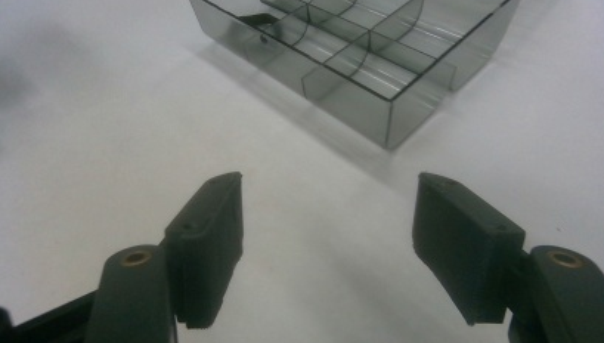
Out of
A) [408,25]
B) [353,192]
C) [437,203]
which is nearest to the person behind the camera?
[437,203]

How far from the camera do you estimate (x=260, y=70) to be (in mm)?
235

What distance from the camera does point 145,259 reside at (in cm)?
6.5

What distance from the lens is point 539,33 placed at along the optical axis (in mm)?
227

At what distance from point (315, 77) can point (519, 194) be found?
12.2cm

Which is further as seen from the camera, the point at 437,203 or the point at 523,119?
the point at 523,119

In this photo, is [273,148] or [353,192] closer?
[353,192]

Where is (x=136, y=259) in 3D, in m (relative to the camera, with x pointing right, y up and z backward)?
(-0.034, -0.018, -0.065)

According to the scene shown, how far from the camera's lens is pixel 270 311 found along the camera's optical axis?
14.3cm

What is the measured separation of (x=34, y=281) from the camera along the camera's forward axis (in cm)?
16.3

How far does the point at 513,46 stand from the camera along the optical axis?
0.222 metres

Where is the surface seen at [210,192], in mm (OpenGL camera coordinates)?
(-25, -6, -86)

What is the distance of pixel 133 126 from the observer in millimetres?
221

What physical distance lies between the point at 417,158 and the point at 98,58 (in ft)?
0.904

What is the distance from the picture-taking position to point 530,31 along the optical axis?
0.751 ft

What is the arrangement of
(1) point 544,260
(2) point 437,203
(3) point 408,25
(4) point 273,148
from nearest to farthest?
1. (1) point 544,260
2. (2) point 437,203
3. (4) point 273,148
4. (3) point 408,25

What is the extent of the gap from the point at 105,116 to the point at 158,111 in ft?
0.136

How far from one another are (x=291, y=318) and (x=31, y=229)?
159 millimetres

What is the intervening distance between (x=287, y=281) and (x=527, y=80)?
0.194 metres

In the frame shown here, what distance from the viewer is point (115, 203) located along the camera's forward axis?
18.5 centimetres

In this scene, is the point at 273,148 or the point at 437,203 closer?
the point at 437,203

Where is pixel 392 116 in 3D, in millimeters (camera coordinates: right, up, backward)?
(43, 26, -153)
